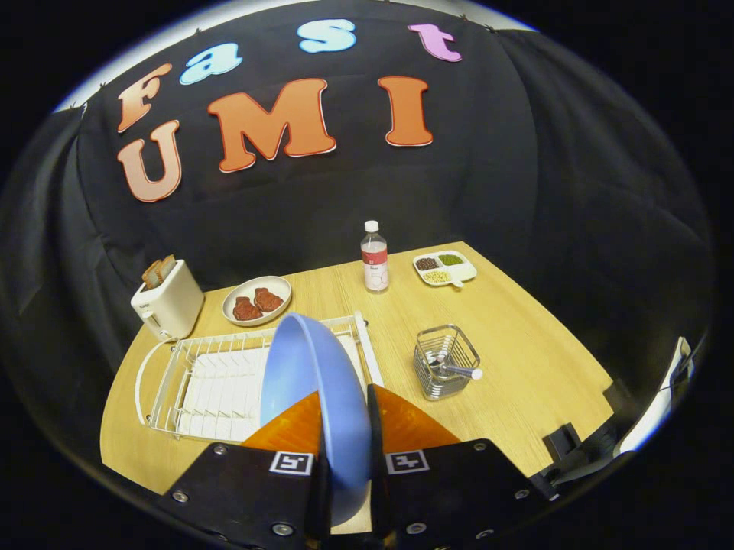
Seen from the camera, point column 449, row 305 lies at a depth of 52.3 centimeters.
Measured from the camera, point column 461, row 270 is 61.0 centimeters away.
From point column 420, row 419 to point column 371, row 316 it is 42.6 centimeters.
